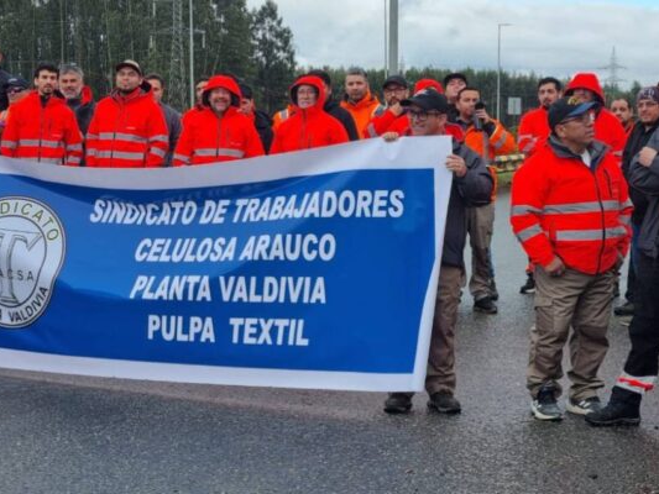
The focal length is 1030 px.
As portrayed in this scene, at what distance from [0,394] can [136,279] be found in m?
1.06

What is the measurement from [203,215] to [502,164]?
79.5 ft

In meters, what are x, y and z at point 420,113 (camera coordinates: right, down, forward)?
(0.51, -0.74, 5.74)

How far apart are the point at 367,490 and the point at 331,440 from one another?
76 cm

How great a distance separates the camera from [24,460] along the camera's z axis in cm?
491

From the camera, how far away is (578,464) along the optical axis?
4.84 metres

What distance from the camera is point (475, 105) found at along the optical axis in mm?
9580

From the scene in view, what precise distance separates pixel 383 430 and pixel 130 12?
33847 millimetres

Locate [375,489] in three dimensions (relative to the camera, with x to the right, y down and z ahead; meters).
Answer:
(0.20, 1.06, 4.50)

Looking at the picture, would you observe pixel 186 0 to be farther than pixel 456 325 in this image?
Yes

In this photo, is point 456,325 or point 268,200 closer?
point 268,200

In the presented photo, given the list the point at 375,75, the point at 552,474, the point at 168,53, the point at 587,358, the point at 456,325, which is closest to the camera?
the point at 552,474

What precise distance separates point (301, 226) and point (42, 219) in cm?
189

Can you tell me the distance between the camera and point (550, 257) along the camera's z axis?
216 inches

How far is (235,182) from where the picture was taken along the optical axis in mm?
6122

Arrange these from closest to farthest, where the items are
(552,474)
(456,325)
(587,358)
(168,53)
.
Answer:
(552,474) < (587,358) < (456,325) < (168,53)

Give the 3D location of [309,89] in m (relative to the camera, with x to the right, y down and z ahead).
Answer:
(-0.16, -1.29, 8.43)

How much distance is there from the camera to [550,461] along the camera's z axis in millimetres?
4896

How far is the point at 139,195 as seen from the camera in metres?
6.42

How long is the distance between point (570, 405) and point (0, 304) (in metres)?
3.60

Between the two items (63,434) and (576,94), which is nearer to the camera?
(63,434)

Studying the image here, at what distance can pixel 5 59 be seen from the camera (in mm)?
21837

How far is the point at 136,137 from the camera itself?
8.87 m
